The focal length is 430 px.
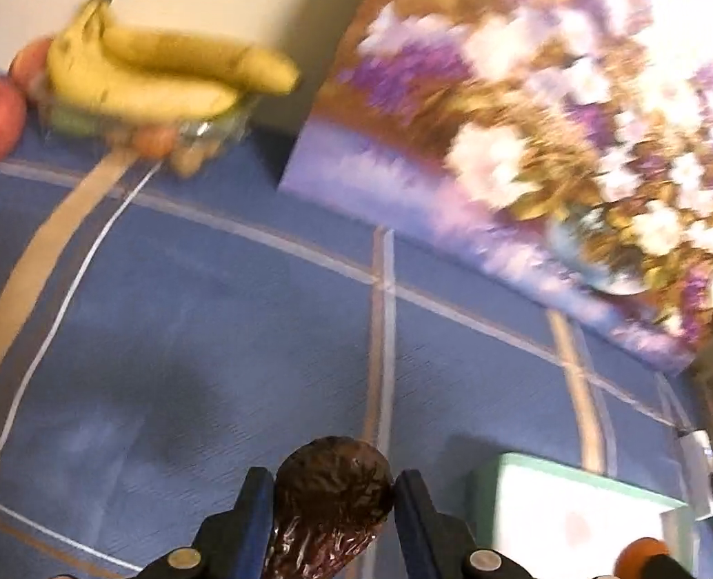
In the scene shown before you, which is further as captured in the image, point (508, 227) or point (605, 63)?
point (508, 227)

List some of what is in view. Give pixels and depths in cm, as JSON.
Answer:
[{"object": "wrinkled brown fruit", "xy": [333, 506], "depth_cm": 10.9}]

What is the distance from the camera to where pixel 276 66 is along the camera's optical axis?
0.938 feet

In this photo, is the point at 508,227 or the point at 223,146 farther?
the point at 508,227

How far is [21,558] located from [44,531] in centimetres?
1.9

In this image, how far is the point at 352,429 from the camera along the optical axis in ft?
0.755

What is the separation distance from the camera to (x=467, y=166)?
13.11 inches

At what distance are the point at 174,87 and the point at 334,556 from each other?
31.3 centimetres

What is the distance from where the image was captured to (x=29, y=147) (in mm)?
263

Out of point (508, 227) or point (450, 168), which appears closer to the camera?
point (450, 168)

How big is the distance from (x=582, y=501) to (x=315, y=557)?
26.9 cm

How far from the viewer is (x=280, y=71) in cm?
28.8

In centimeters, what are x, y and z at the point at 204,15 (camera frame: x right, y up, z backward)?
(-12.7, 25.4, -30.6)

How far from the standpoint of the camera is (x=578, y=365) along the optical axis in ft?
1.229

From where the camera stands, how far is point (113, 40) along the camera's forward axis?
0.856 ft

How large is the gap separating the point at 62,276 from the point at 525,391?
13.41 inches

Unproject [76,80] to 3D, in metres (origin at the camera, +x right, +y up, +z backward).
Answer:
(-0.201, 0.169, -0.240)

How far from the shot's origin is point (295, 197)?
0.343 m
